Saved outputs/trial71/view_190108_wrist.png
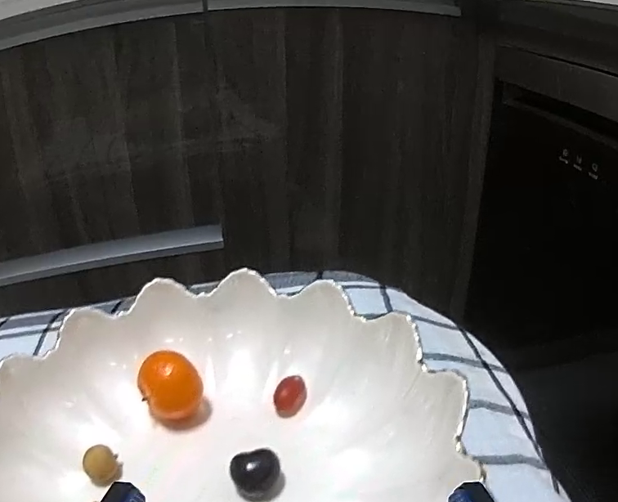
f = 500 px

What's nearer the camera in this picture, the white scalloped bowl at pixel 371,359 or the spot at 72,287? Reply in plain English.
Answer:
Should be the white scalloped bowl at pixel 371,359.
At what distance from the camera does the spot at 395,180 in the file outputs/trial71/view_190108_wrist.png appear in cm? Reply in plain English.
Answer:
Looks like 77.2 centimeters.
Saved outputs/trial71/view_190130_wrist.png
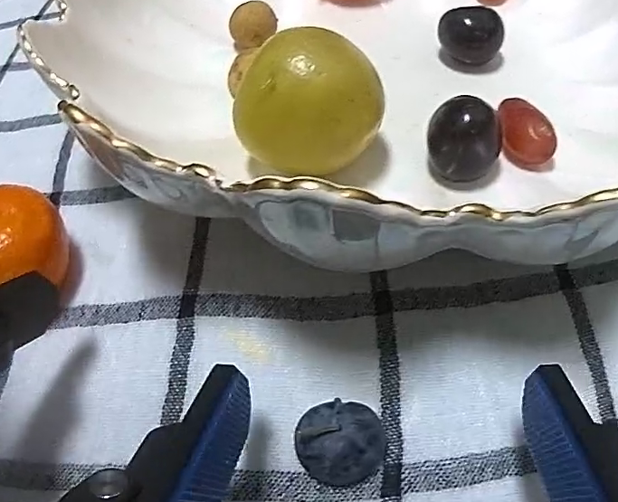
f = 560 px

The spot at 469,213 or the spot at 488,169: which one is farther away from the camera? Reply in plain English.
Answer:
It would be the spot at 488,169.
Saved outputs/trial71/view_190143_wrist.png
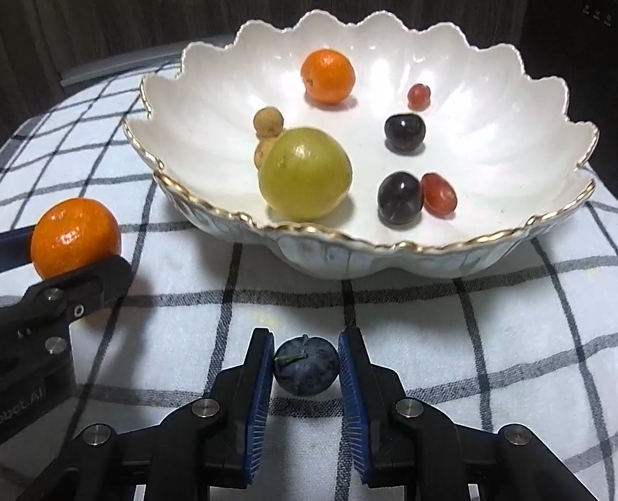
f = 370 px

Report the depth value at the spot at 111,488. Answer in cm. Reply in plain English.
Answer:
About 5.2 centimeters.
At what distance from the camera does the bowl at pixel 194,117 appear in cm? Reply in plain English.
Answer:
Close to 23.5 centimeters.
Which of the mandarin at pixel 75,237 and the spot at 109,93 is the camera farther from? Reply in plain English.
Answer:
That would be the spot at 109,93.
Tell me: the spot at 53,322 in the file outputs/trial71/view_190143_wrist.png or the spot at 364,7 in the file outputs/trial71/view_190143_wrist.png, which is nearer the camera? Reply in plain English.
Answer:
The spot at 53,322 in the file outputs/trial71/view_190143_wrist.png is the nearer one.
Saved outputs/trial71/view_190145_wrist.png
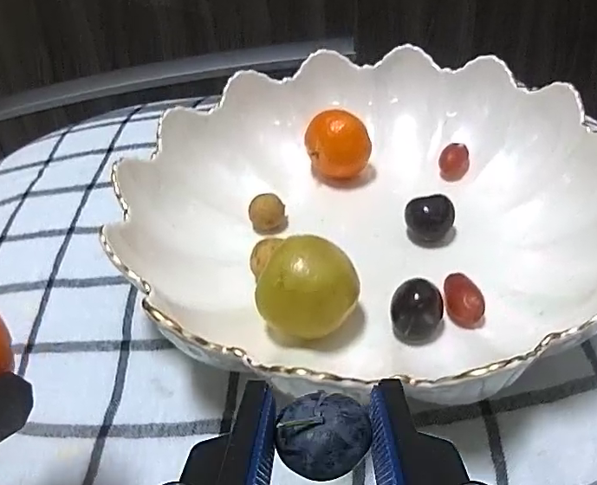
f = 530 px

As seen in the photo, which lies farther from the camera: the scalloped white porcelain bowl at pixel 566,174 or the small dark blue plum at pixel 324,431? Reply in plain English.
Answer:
The scalloped white porcelain bowl is farther.
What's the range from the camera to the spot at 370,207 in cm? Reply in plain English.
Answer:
The camera is 33.4 centimeters from the spot at 370,207.
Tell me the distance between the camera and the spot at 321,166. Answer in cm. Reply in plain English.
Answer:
The spot at 321,166 sits about 34.6 centimeters away.
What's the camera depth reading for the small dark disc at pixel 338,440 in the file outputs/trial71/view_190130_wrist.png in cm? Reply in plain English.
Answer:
12.7 centimeters, roughly.
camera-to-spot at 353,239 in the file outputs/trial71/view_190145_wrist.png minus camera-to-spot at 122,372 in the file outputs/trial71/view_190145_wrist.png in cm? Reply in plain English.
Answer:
About 5.2 centimeters.
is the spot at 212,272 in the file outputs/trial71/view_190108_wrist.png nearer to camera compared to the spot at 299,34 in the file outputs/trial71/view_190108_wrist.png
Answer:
No.
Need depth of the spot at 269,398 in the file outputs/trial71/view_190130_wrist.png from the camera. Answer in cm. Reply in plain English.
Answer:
About 14.8 centimeters.
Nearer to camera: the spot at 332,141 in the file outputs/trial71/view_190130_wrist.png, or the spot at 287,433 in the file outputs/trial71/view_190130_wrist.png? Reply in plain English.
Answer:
That's the spot at 287,433 in the file outputs/trial71/view_190130_wrist.png.
